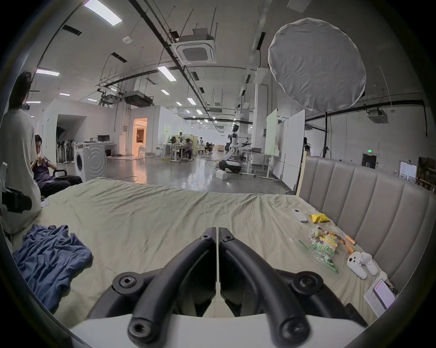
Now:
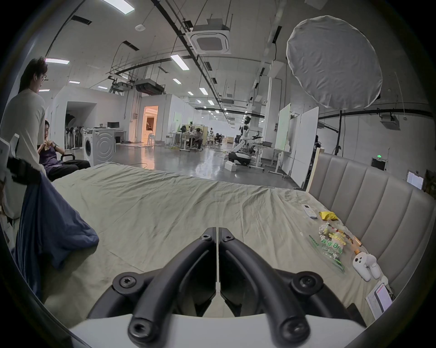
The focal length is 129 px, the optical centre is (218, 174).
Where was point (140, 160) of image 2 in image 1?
[132, 174]
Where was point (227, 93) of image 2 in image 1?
[214, 101]
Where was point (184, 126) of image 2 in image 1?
[174, 137]
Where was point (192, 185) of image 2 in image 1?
[181, 197]
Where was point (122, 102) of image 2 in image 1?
[112, 115]
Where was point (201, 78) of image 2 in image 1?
[188, 88]
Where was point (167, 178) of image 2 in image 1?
[157, 192]
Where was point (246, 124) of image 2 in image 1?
[234, 132]
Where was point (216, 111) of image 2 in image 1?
[205, 120]
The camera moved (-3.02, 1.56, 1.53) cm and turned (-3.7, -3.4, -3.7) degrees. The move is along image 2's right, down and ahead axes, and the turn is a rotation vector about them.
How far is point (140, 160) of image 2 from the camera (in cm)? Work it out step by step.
Same point in image 1: (132, 174)
Lens distortion: too large to triangulate
Depth by eye ~ 326.9 cm
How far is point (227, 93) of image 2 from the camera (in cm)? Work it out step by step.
Same point in image 1: (214, 101)
Lens distortion: too large to triangulate
Depth by eye ~ 693.6 cm
